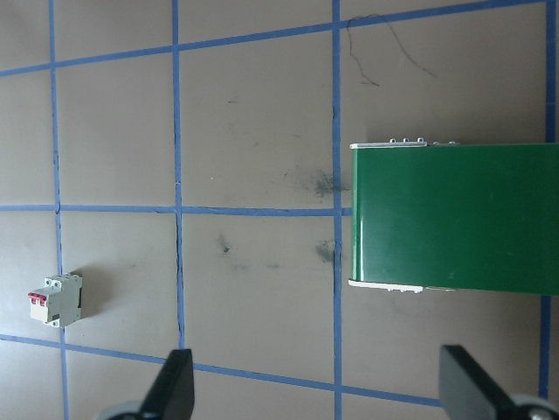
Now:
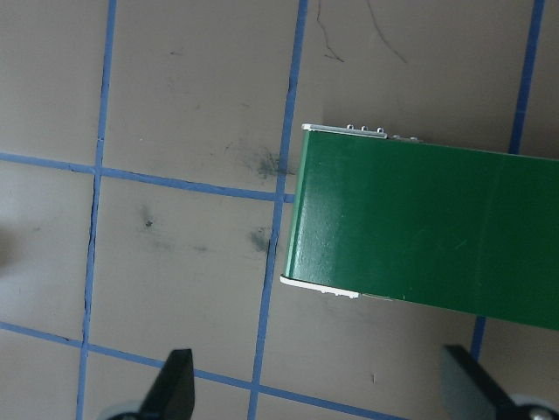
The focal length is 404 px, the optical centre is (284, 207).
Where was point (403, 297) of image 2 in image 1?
[466, 286]
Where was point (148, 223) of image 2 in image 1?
[226, 249]
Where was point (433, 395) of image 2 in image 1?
[509, 380]
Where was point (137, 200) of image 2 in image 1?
[214, 231]
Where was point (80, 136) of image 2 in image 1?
[161, 182]
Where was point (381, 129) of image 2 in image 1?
[421, 139]
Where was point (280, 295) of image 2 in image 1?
[350, 299]
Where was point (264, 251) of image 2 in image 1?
[330, 262]
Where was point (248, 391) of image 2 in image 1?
[332, 393]
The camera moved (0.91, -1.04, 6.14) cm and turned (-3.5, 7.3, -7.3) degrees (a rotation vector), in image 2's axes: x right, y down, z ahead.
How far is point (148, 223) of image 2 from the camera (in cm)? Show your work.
Same point in image 1: (226, 249)
Lens distortion: small
Corrected for the turn = (226, 249) rotated by (3.5, -7.3, 7.3) degrees = (169, 214)
Disparity in x = 169 - 148 = 21 px
Pixels from centre = 169 - 284 = -115 px
Depth = (focal length * move right - pixels from centre * move ahead) / disparity = (404 * 0.91 - (-115) * 6.14) / 21 = (367.64 - (-706.1)) / 21 = 1073.74 / 21 = 51.1 cm
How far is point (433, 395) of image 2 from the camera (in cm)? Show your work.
Same point in image 1: (509, 380)
Lens distortion: small
Corrected for the turn = (509, 380) rotated by (3.5, -7.3, 7.3) degrees = (421, 365)
Disparity in y = 365 - 395 = -30 px
Pixels from centre = 365 - 207 = 158 px
Depth = (focal length * move down - pixels from centre * move ahead) / disparity = (404 * (-1.04) - 158 * 6.14) / (-30) = (-420.16 - 970.12) / (-30) = -1390.28 / (-30) = 46.3 cm
